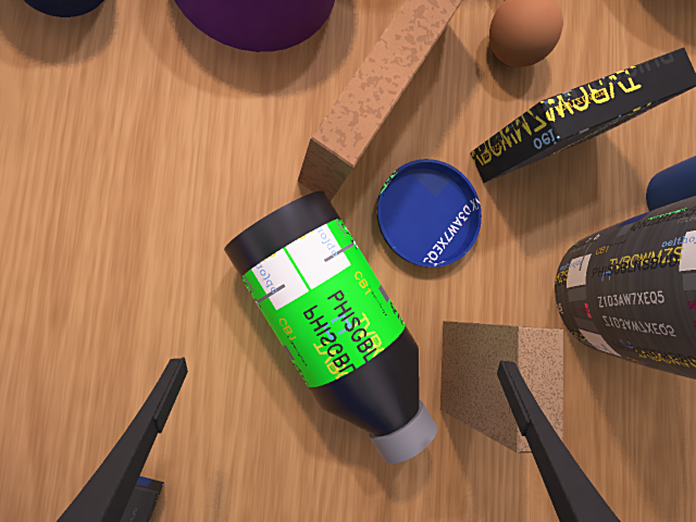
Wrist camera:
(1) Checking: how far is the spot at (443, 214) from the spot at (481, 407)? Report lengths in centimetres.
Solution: 10.7 cm
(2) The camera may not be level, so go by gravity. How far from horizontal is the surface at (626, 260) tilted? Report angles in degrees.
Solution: 86°
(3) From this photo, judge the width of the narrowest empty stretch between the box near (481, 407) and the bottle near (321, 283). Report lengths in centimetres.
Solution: 1.4 cm
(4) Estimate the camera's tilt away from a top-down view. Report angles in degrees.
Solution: 13°
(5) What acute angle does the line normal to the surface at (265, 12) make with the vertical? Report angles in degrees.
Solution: 90°
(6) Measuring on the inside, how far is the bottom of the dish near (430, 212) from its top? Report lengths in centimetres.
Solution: 0.7 cm
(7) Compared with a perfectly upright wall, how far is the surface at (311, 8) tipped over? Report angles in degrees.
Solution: 0°
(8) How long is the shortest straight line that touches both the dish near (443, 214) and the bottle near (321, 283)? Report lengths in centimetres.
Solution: 2.4 cm
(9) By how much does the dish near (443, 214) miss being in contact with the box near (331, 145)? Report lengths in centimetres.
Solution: 1.9 cm
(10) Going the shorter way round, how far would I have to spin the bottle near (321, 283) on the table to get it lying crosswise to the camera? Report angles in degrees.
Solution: 58°
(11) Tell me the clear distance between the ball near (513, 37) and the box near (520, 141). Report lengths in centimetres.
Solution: 3.2 cm
